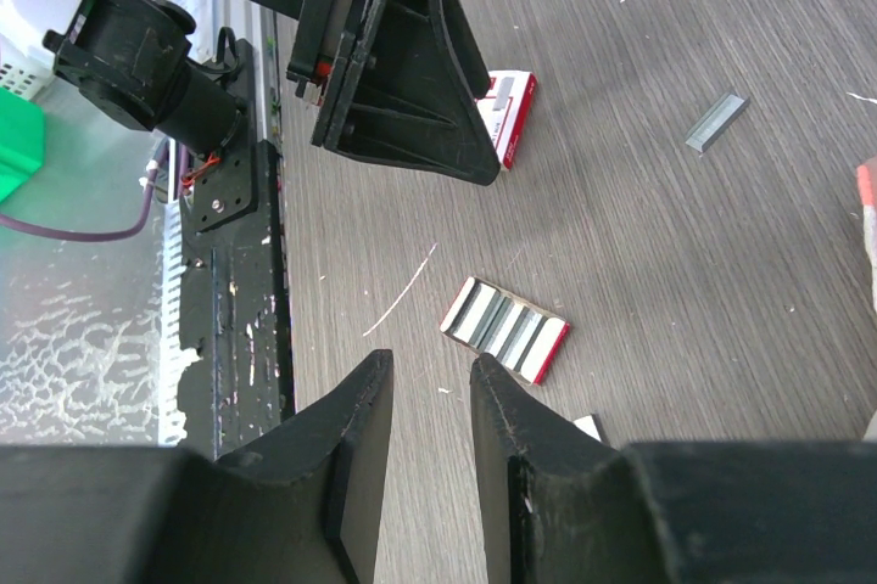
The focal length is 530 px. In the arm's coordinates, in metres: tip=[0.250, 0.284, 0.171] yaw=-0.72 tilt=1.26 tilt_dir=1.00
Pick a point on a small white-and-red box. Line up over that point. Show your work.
Small white-and-red box: at (504, 106)
Where the gripper would land: (554, 424)
Error right in the picture ≈ -0.013 m
Error up in the picture ≈ 0.203 m
Picture right, in the arm's axes = (cos(yaw), sin(yaw)) = (cos(-0.72), sin(-0.72)) = (0.752, -0.659)
Picture up, in the arm's axes = (-sin(yaw), cos(yaw)) = (0.659, 0.752)
Move = error right × picture right + error up × picture up = -0.013 × (0.752, -0.659) + 0.203 × (0.659, 0.752) = (0.124, 0.161) m
Goal = tip + move = (0.250, 0.284) + (0.124, 0.161) = (0.374, 0.445) m
Length of the move = √(0.124² + 0.161²) = 0.203 m
Lined up to begin with (within 0.02 m)? 0.203 ≥ 0.02, so no
